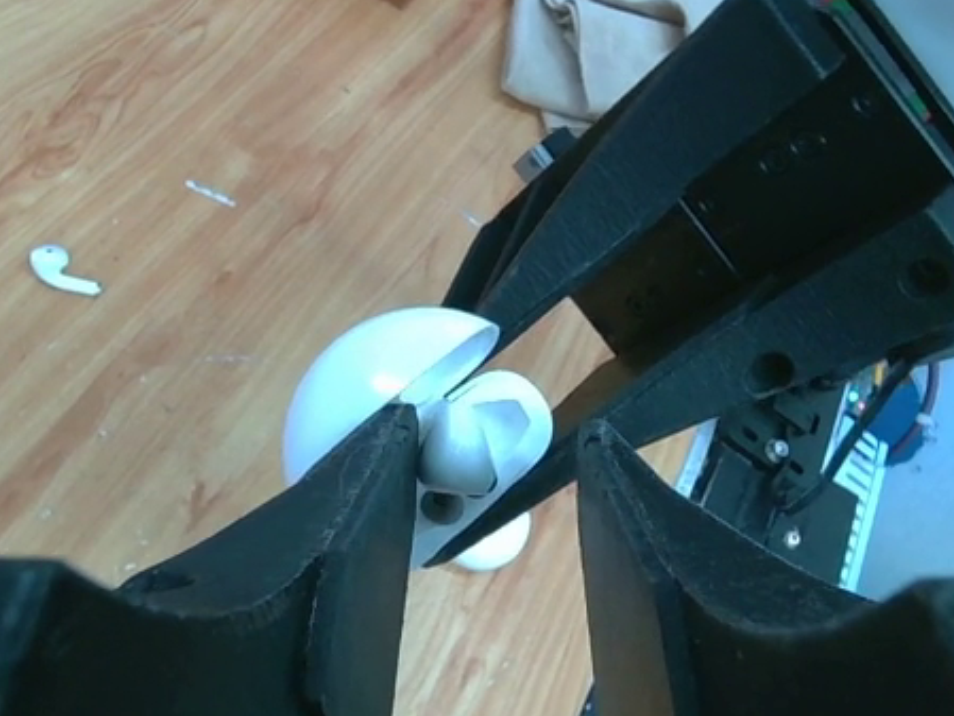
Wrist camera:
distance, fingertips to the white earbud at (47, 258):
0.309 m
